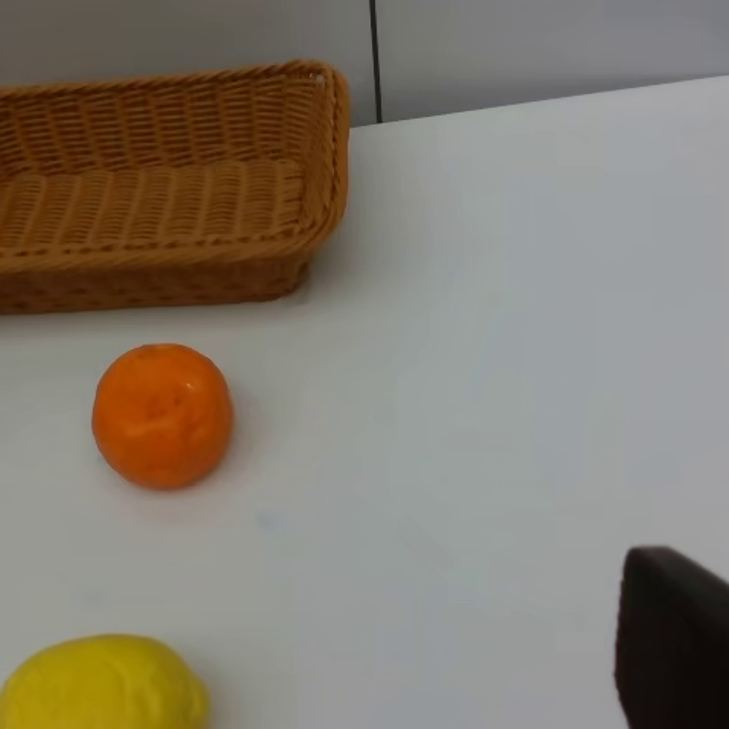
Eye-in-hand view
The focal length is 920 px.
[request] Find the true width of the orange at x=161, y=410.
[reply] Approximately 68 mm.
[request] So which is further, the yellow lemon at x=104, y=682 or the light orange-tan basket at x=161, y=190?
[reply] Probably the light orange-tan basket.
